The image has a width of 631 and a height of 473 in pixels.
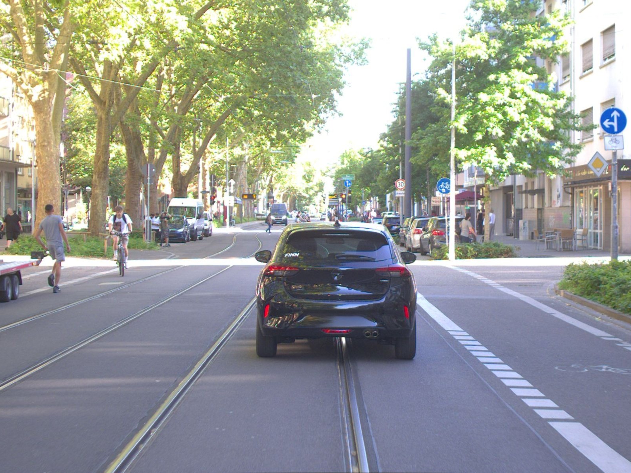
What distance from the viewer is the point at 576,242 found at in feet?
183

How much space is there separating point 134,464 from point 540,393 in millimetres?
4864

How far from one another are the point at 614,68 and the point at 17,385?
141 feet

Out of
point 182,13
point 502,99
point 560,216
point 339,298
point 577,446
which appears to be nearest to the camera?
point 577,446

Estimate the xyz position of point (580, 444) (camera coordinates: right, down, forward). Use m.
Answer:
(1.85, 1.44, 9.41)

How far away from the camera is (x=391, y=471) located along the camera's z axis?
26.5ft

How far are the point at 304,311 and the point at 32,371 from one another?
2.74 m

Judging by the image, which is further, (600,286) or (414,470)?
(600,286)

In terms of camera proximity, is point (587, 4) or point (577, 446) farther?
point (587, 4)

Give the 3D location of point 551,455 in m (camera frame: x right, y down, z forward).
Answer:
(1.56, 1.43, 8.87)

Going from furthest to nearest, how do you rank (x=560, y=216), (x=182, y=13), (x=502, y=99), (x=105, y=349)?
1. (x=560, y=216)
2. (x=182, y=13)
3. (x=502, y=99)
4. (x=105, y=349)

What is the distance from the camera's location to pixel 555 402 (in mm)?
11599

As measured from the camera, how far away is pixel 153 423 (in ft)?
32.8

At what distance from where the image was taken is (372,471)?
808cm

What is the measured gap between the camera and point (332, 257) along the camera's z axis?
13603mm

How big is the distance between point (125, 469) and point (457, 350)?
802 cm

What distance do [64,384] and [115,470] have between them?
4.09 meters

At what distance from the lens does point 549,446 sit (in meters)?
9.21

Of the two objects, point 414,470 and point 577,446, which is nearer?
point 414,470

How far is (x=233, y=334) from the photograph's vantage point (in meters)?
17.3

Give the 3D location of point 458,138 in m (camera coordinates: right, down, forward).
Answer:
(5.07, -3.46, 47.81)

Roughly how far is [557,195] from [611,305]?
42.6 meters

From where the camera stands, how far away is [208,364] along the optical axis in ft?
45.1
